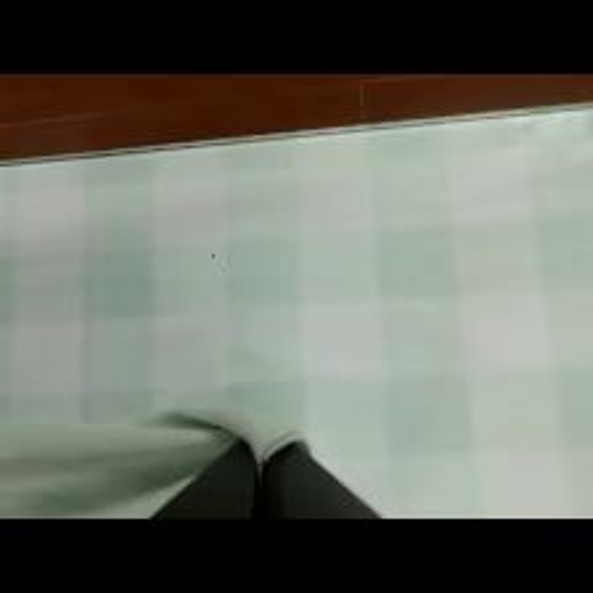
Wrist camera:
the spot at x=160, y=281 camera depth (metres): 0.33
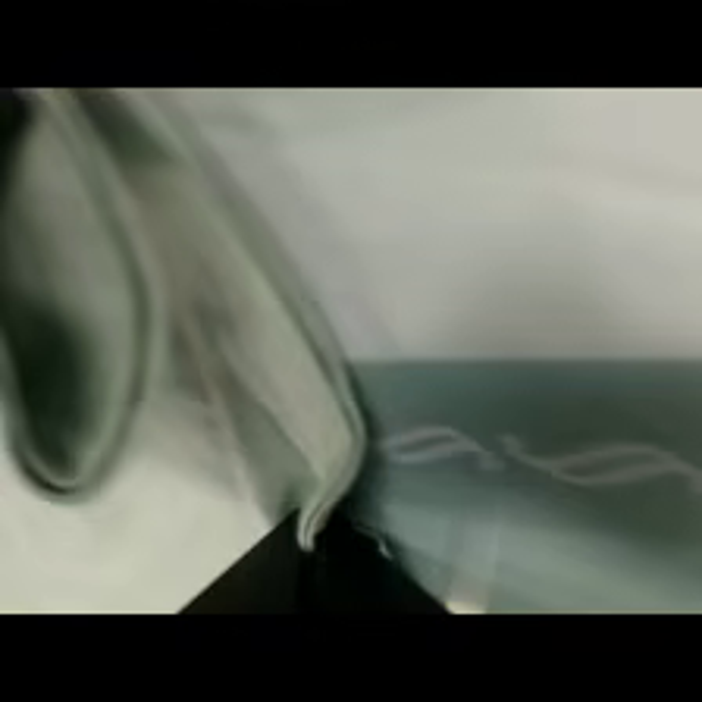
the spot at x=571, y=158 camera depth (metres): 0.09
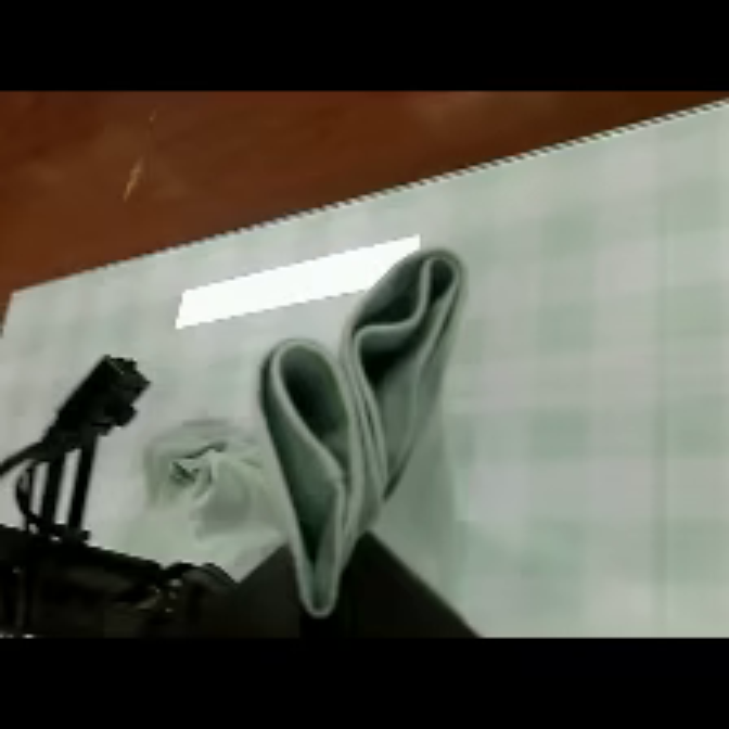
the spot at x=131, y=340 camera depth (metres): 0.76
